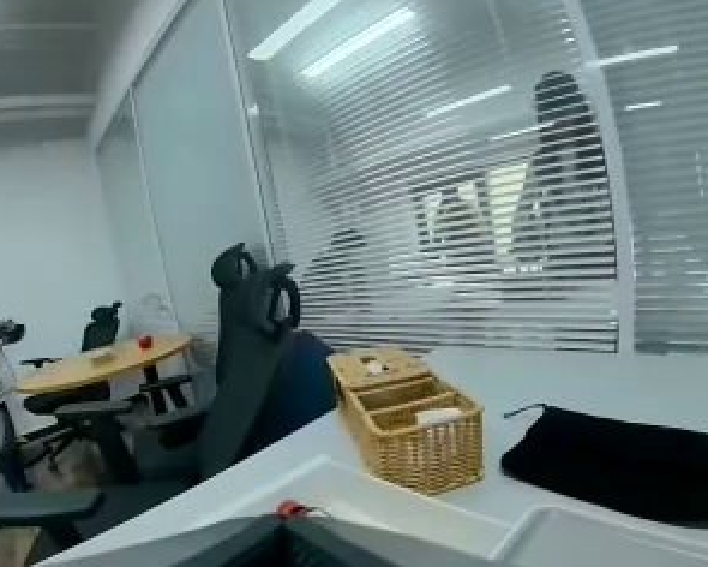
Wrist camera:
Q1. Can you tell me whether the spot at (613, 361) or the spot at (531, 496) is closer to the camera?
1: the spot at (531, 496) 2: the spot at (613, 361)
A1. 1

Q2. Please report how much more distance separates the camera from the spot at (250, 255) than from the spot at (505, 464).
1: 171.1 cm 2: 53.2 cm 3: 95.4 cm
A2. 3

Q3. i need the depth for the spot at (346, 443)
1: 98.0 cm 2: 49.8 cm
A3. 2

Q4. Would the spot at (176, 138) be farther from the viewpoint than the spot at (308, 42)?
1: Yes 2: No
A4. 1

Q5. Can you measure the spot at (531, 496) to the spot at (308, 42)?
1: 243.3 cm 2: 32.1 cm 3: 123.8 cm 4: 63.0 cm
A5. 3

